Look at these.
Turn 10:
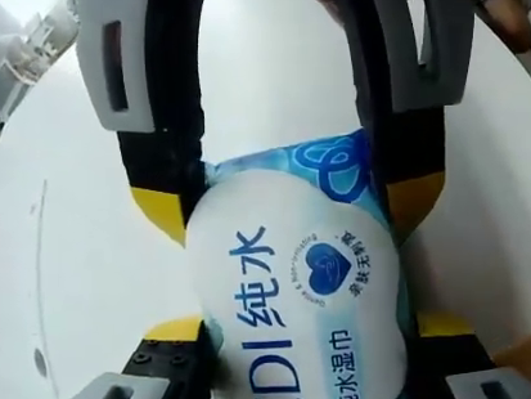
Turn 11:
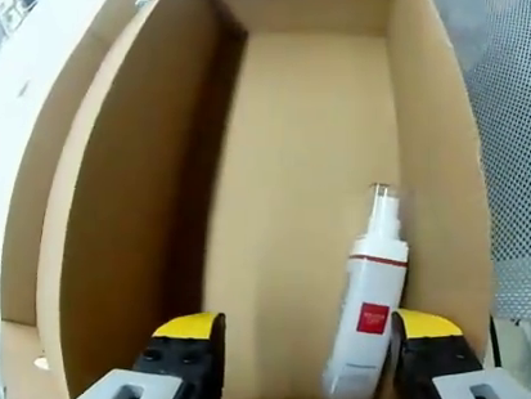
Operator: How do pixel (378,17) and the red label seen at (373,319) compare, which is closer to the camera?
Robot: red label seen at (373,319)
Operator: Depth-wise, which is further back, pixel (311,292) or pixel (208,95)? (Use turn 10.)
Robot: pixel (208,95)
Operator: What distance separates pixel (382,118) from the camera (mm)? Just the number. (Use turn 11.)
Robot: 171
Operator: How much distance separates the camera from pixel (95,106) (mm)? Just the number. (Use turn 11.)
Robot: 105
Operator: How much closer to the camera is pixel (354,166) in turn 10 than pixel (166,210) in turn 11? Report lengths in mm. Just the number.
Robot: 61
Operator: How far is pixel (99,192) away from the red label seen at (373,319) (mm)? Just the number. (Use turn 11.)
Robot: 142
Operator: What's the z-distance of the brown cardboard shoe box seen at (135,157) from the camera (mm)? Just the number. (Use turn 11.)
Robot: 130
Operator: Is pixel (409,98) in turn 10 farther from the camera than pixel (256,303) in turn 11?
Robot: no
